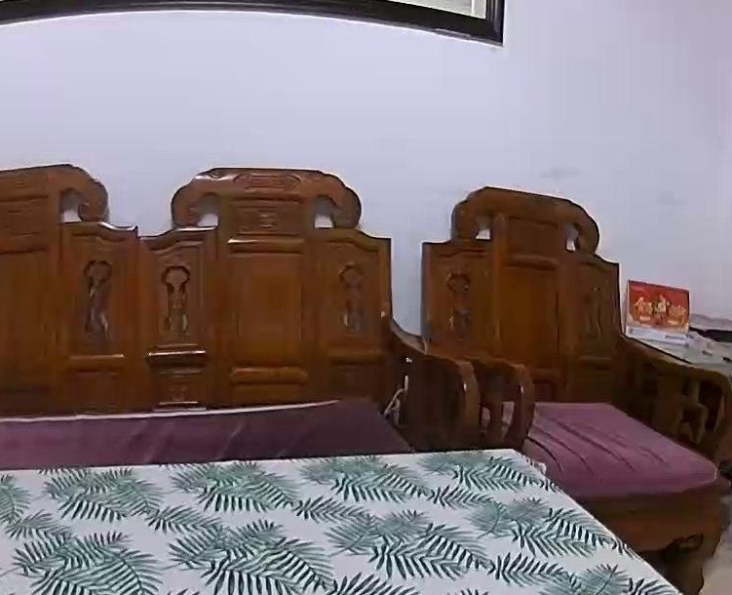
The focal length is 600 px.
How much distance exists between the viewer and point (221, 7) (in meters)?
1.57

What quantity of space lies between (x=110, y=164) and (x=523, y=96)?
1261 mm

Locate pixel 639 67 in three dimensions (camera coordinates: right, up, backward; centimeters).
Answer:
(97.6, 88.8, -192.4)

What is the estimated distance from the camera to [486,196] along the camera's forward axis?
1811 mm

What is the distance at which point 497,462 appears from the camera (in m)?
1.03

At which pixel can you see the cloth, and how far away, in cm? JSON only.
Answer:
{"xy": [405, 559], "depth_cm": 69.7}

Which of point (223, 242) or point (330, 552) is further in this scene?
point (223, 242)

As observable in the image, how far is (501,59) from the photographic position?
5.900ft

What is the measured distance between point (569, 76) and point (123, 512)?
6.051 feet

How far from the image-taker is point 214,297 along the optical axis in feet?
5.23

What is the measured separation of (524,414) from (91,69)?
145.3cm

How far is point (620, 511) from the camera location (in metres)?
1.22

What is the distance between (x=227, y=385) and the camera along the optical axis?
1569 mm

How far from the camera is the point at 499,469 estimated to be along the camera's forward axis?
100.1 cm

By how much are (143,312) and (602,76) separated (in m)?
1.67

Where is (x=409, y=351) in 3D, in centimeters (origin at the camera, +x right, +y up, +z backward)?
(10.7, -13.1, -146.2)

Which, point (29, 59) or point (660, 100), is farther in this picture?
point (660, 100)

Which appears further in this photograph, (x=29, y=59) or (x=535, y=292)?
(x=535, y=292)
